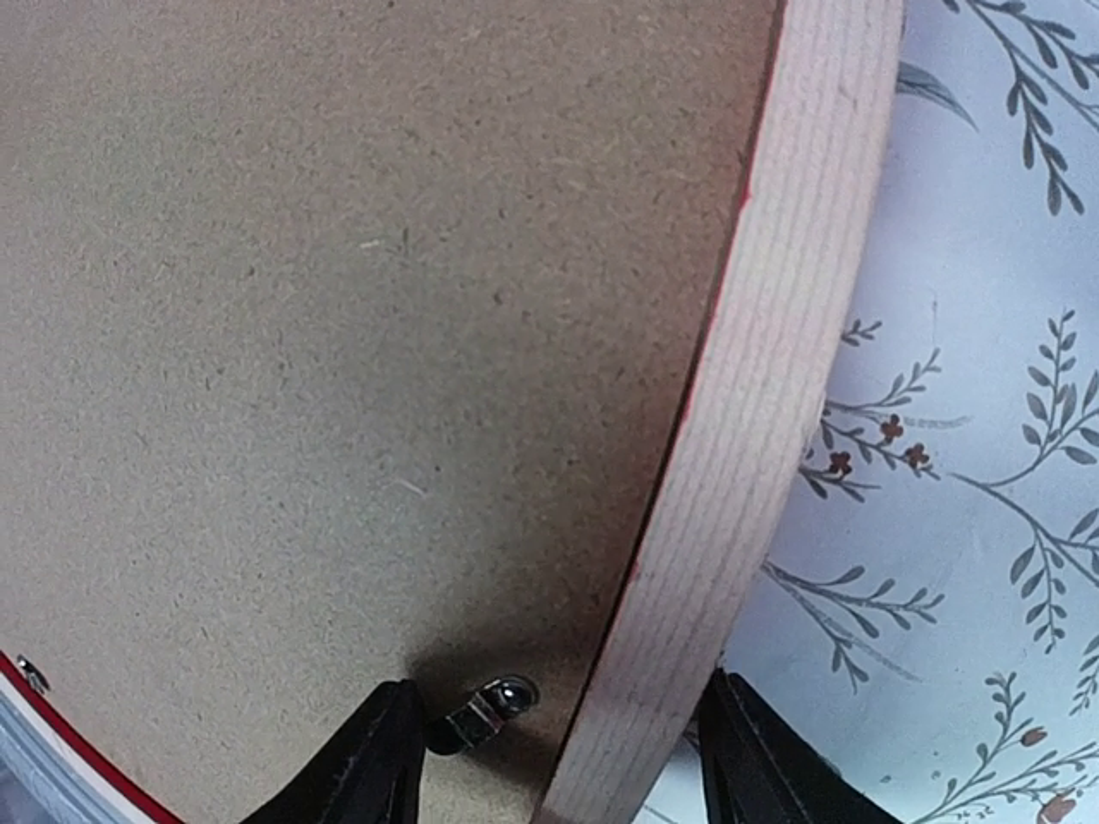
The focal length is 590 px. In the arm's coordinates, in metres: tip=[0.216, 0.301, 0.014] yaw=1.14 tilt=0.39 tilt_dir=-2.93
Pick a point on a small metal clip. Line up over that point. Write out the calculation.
Small metal clip: at (505, 696)
Spot straight below the gripper: (560, 709)
Error right in the image ≈ -0.009 m
Error up in the image ≈ 0.003 m
Image right, in the arm's axes = (cos(yaw), sin(yaw)) = (cos(1.14), sin(1.14)) = (0.418, 0.909)
Image up, in the arm's axes = (-sin(yaw), cos(yaw)) = (-0.909, 0.418)
Move = error right · image right + error up · image up = -0.009 · (0.418, 0.909) + 0.003 · (-0.909, 0.418) = (-0.006, -0.007) m
Target = tip + move = (0.216, 0.301) + (-0.006, -0.007) = (0.210, 0.294) m
Distance to move = √((-0.006)² + (-0.007)²) = 0.009 m
Lined up before the move (within 0.02 m)? 0.009 < 0.02, so yes
